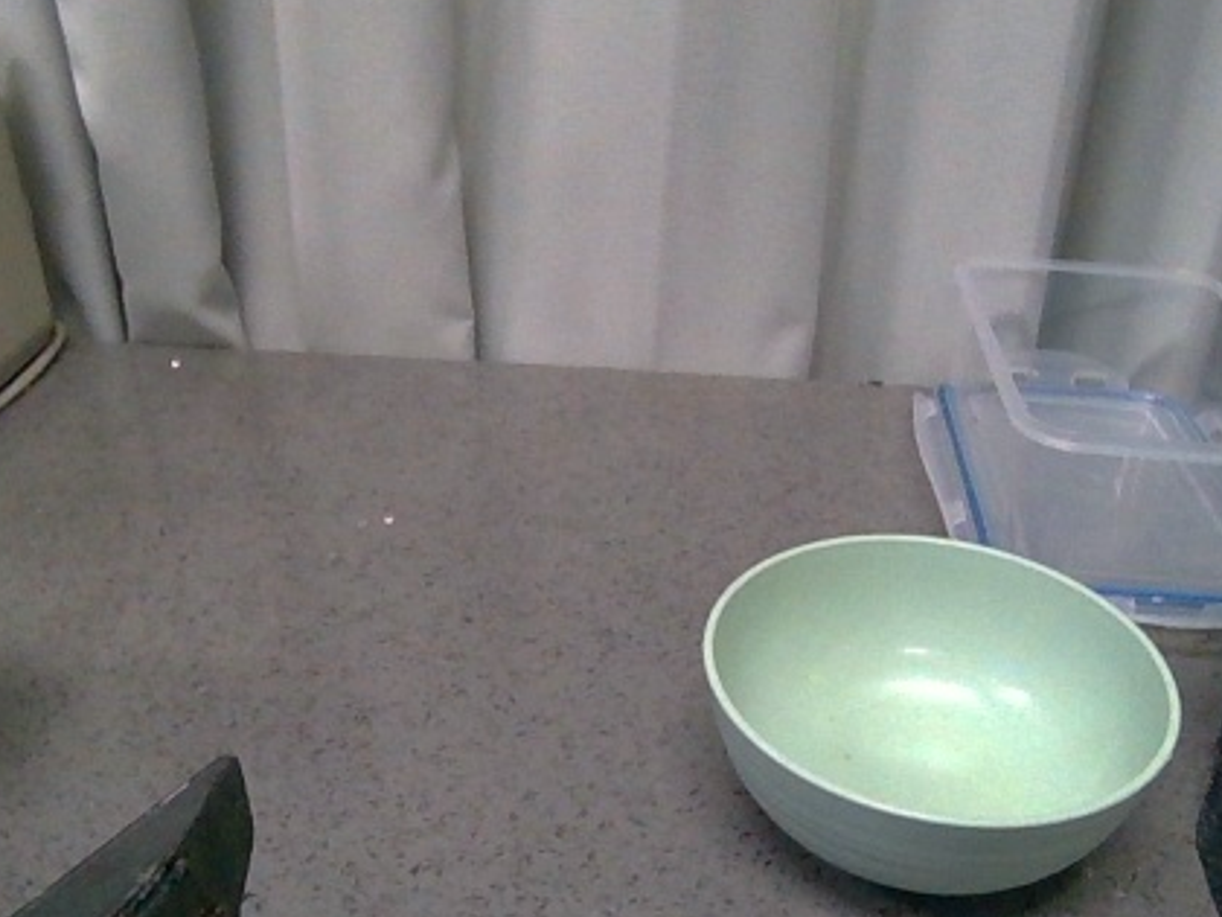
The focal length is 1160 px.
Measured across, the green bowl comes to 5.0in.
